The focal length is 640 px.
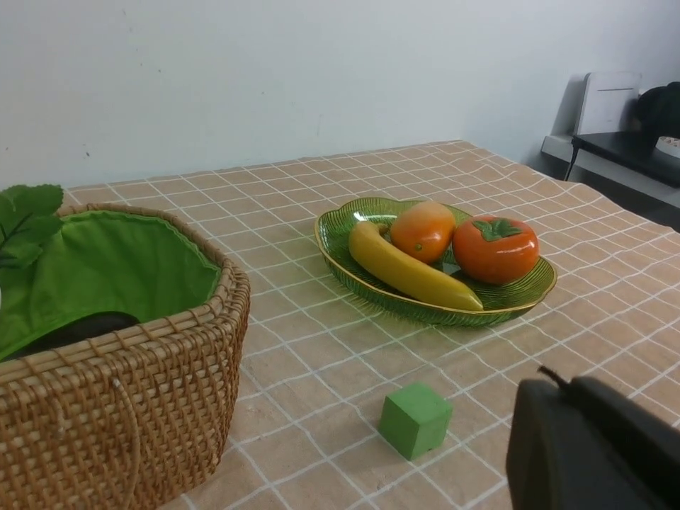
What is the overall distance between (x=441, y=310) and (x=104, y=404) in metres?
0.345

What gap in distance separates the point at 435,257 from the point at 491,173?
49.0 centimetres

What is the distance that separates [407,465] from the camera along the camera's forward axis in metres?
0.454

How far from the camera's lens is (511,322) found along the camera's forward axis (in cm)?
67.0

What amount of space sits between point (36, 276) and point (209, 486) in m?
0.180

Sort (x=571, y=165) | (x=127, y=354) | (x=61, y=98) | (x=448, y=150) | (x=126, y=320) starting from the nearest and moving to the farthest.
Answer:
(x=127, y=354)
(x=126, y=320)
(x=61, y=98)
(x=448, y=150)
(x=571, y=165)

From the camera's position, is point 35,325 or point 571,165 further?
point 571,165

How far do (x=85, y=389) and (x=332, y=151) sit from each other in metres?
0.801

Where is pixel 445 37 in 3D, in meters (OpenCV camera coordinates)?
(0.179, -0.370, 1.103)

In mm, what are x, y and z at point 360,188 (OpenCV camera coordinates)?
(31, -98, 950)

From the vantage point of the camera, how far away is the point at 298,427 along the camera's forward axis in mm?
466

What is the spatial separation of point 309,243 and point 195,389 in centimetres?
41.3

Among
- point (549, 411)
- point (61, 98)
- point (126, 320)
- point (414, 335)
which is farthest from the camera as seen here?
point (61, 98)

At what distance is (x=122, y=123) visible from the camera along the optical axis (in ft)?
2.589

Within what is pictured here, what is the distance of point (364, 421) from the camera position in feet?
1.593

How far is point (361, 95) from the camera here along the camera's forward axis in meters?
1.043

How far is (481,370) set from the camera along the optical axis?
1.907ft

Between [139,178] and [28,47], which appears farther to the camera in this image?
[139,178]

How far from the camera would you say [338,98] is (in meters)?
1.011

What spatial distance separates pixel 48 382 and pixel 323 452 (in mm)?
216

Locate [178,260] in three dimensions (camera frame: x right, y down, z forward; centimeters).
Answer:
(-11.0, 0.4, 43.3)

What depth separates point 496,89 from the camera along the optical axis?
4.155 feet

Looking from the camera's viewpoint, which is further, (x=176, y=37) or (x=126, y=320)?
(x=176, y=37)
